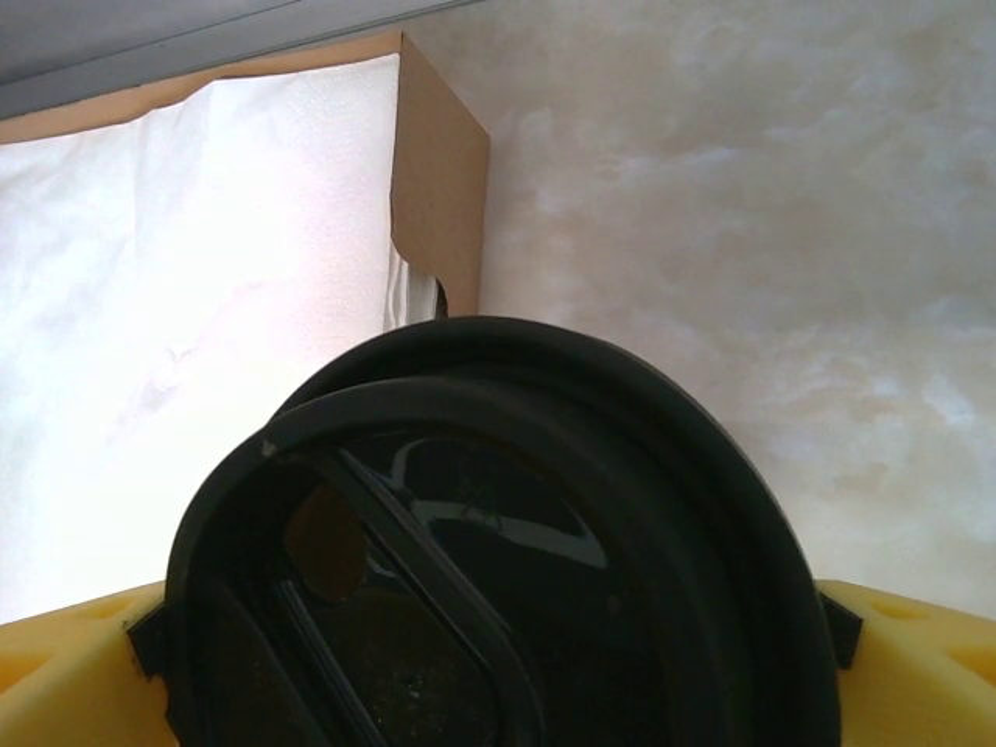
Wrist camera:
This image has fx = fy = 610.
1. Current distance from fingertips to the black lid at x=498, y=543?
26mm
